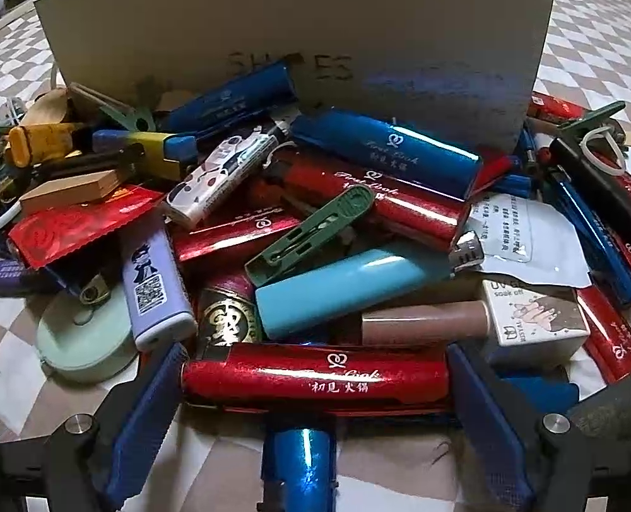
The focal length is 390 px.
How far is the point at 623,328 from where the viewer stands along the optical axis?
119 mm

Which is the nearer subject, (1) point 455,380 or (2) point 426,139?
(1) point 455,380

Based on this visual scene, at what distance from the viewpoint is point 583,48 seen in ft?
1.037

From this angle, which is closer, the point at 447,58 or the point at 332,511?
the point at 332,511

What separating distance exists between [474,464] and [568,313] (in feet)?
0.206

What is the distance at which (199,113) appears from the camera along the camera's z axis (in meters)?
0.178

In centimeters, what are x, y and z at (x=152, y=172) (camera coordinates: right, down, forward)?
(-8.1, -4.1, 17.9)

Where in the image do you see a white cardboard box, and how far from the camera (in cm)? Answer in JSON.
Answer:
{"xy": [295, 16], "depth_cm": 15.5}

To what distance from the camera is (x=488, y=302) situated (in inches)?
5.00

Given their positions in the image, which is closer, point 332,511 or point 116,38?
point 332,511

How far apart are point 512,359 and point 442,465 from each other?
0.043 metres

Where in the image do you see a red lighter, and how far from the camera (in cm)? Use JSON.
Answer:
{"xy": [314, 376], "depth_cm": 10.7}

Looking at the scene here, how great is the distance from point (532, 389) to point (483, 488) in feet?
0.121

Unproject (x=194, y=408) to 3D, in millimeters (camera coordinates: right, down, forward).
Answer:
(-42, 53, 122)

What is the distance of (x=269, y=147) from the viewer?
172 millimetres

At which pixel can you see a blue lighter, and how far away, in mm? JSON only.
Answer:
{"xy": [301, 470], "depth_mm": 101}

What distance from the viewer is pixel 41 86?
306 mm

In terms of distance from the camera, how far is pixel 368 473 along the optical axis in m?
0.106

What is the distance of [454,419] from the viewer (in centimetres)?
11.2

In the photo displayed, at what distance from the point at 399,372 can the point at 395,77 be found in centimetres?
13.3
